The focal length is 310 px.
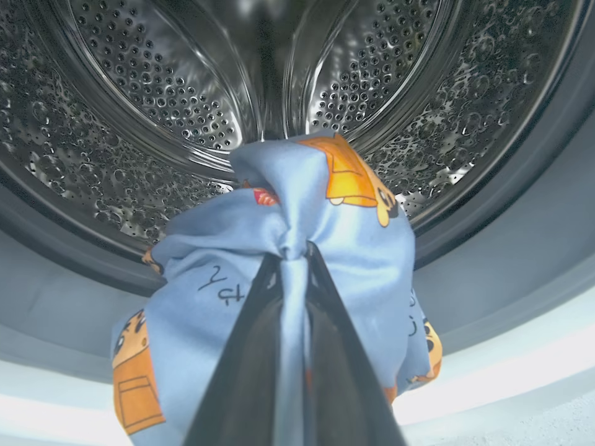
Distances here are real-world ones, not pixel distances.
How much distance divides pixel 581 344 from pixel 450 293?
0.09 meters

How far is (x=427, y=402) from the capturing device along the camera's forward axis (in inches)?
9.66

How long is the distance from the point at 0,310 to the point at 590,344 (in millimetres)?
334

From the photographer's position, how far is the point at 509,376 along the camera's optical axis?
0.704ft

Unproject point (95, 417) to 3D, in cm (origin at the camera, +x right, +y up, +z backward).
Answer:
(-15.5, -14.9, -23.4)

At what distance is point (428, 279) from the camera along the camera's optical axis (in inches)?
8.05

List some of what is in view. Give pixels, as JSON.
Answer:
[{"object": "steel drum", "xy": [157, 93]}, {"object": "light blue bear-print clothes", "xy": [292, 205]}]

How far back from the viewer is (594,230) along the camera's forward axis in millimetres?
119

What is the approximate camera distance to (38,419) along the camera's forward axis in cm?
21.6

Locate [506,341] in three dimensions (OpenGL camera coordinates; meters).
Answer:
(0.132, -0.075, -0.188)

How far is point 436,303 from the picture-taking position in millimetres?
193

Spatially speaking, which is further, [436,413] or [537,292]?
[436,413]

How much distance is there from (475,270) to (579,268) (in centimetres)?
5.5

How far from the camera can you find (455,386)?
0.23 metres

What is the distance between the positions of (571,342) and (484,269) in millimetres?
80

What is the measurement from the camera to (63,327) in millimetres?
178

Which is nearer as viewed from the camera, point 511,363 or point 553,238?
point 553,238
